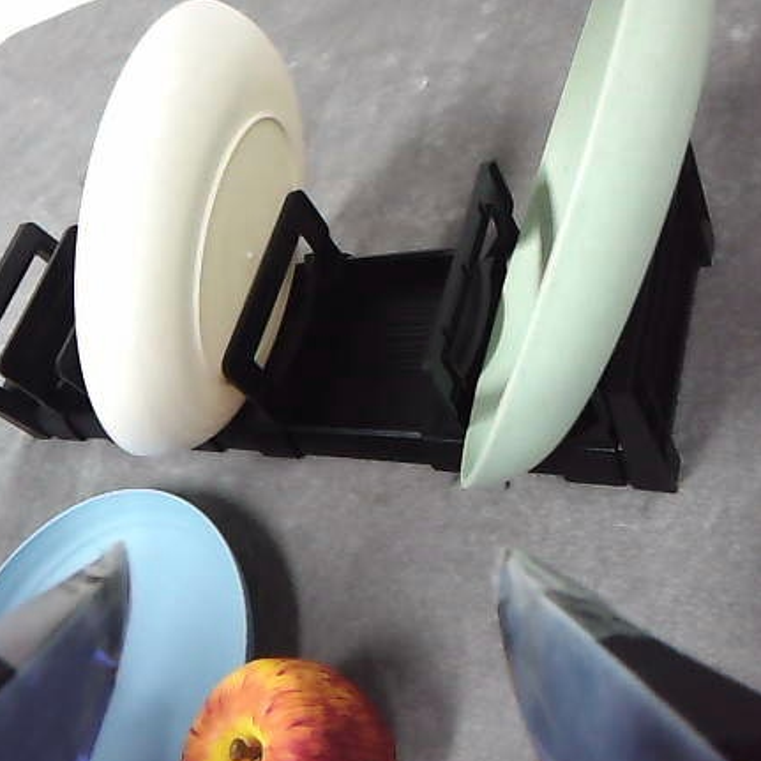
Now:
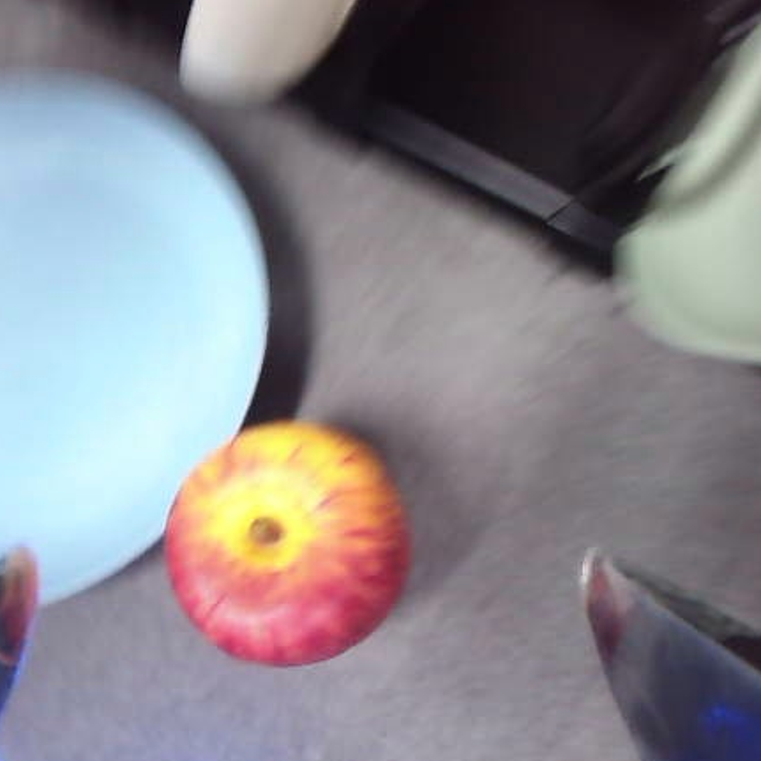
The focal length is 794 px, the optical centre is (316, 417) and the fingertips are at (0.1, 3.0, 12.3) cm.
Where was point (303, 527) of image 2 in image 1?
[261, 734]
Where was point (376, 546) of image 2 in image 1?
[316, 730]
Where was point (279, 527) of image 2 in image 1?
[246, 741]
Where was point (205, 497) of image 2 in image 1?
[197, 739]
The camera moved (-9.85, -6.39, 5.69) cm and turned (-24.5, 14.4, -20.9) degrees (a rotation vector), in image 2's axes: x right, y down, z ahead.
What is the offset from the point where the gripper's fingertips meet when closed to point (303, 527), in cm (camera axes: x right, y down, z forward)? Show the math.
In image 1: (261, 734)
Lens distortion: small
Corrected for the turn = (261, 734) rotated by (24.5, -14.4, 20.9) degrees = (15, 316)
Shift in x = 15 − 303 = -288 px
Pixels from centre = 15 − 316 = -301 px
Depth = (focal length × move right − pixels from centre × move ahead) / shift = (794 × (-9.85) − (-301) × 5.69) / (-288) = (-7820.9 − (-1712.69)) / (-288) = -6108.21 / (-288) = 21.2 cm
Right of the camera = (x − centre x) × depth / focal length = (303 − 316) × 21.2 / 794 = -0.3 cm
Down from the camera = (y − centre y) × depth / focal length = (527 − 417) × 21.2 / 794 = 2.9 cm
Offset = (right, down, depth) − fingertips = (-0.3, 2.9, 21.2) − (0.1, 3.0, 12.3) = (-0.4, -0.1, 8.9) cm
Between the fingers? no
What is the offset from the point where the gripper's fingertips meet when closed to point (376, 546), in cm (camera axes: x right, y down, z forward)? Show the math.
In image 1: (316, 730)
Lens distortion: small
Corrected for the turn = (316, 730) rotated by (24.5, -14.4, 20.9) degrees = (71, 330)
Shift in x = 71 − 376 = -305 px
Pixels from centre = 71 − 316 = -245 px
Depth = (focal length × move right − pixels from centre × move ahead) / shift = (794 × (-9.85) − (-245) × 5.69) / (-305) = (-7820.9 − (-1394.05)) / (-305) = -6426.85 / (-305) = 21.1 cm
Right of the camera = (x − centre x) × depth / focal length = (376 − 316) × 21.1 / 794 = 1.6 cm
Down from the camera = (y − centre y) × depth / focal length = (546 − 417) × 21.1 / 794 = 3.4 cm
Offset = (right, down, depth) − fingertips = (1.6, 3.4, 21.1) − (0.1, 3.0, 12.3) = (1.5, 0.4, 8.8) cm
Between the fingers? no
